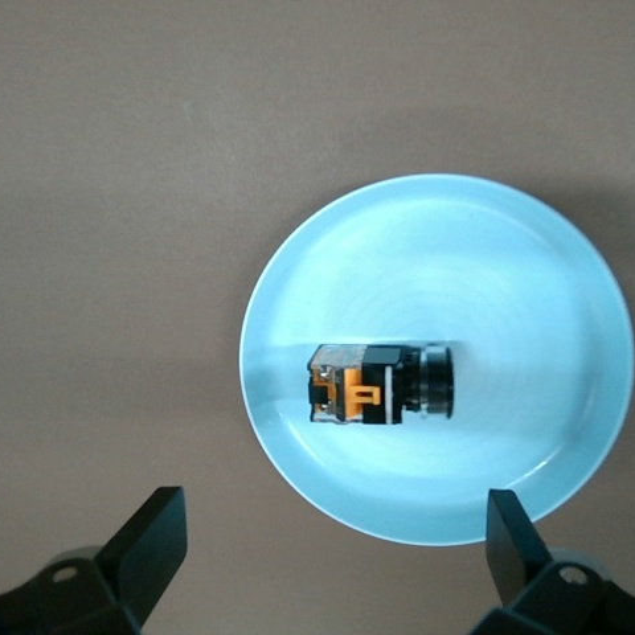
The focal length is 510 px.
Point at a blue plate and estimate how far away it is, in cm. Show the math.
Position in the image: (459, 261)
Edges: (240, 359), (633, 359)
Apparent span = 633 − 240 = 393 px
Real span ≈ 18.5 cm
Distance = focal length × real span ÷ apparent span = 510 × 18.5 ÷ 393 = 24.0 cm
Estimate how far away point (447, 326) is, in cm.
25.4
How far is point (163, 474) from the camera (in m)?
0.293
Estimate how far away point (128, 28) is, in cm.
23.8
